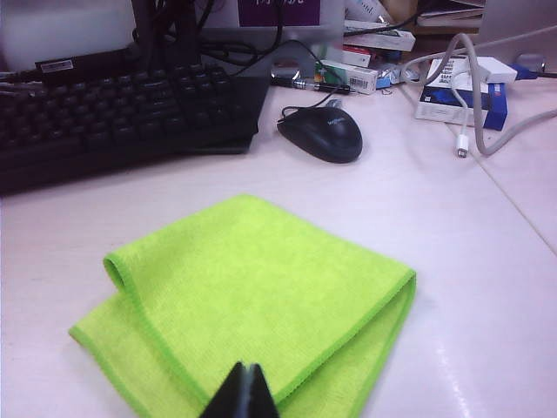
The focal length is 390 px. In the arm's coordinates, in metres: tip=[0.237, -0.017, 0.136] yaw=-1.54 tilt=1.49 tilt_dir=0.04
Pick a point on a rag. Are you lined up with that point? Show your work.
Rag: at (253, 300)
Where the gripper would land if lowered vertically: below the image
Error right in the image ~ -0.016 m
Error up in the image ~ 0.116 m
Image right, in the arm's axes = (cos(yaw), sin(yaw)) = (cos(-1.54), sin(-1.54)) = (0.031, -1.000)
Image up, in the arm's axes = (-sin(yaw), cos(yaw)) = (1.000, 0.031)
Move = error right * image right + error up * image up = -0.016 * (0.031, -1.000) + 0.116 * (1.000, 0.031) = (0.116, 0.020) m
Target = tip + move = (0.237, -0.017) + (0.116, 0.020) = (0.353, 0.003) m
Distance to move = sqrt(0.116**2 + 0.020**2) = 0.118 m
Lined up (within 0.02 m)? 0.118 >= 0.02, so no
